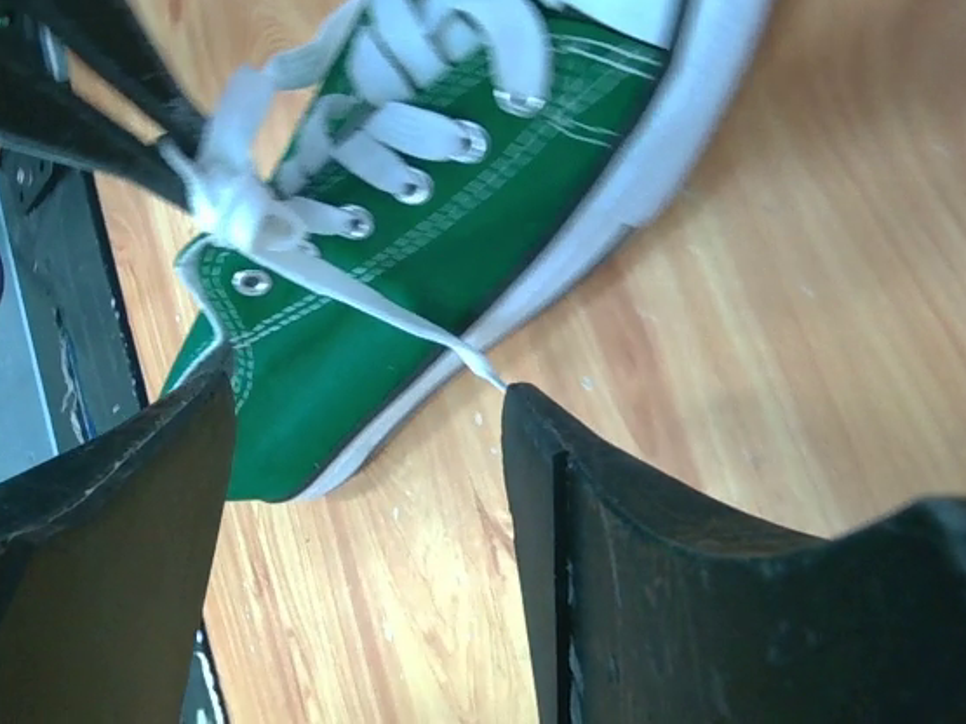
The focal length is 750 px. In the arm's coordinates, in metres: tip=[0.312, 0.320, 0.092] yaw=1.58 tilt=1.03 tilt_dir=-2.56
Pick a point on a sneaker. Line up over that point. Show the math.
Sneaker: pixel (528, 61)
Going straight down, the gripper lands at: (563, 350)
Error right in the picture ~ 0.018 m, ignoring height (the point only appears left of the landing spot because of the viewpoint)
Error up in the picture ~ 0.068 m
Picture right, in the arm's axes = (cos(yaw), sin(yaw)) = (cos(1.58), sin(1.58)) = (-0.009, 1.000)
Picture up, in the arm's axes = (-sin(yaw), cos(yaw)) = (-1.000, -0.009)
Move = error right * picture right + error up * picture up = 0.018 * (-0.009, 1.000) + 0.068 * (-1.000, -0.009) = (-0.068, 0.017) m
Goal = tip + move = (0.312, 0.320) + (-0.068, 0.017) = (0.244, 0.337) m
Distance to move = sqrt((-0.068)**2 + 0.017**2) = 0.070 m
Lined up to begin with (within 0.02 m)? 0.070 >= 0.02, so no
